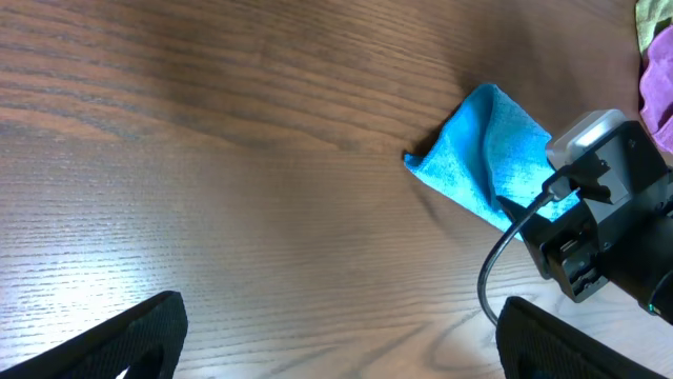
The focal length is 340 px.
lateral correction for the cloth near (485, 162) ... Right
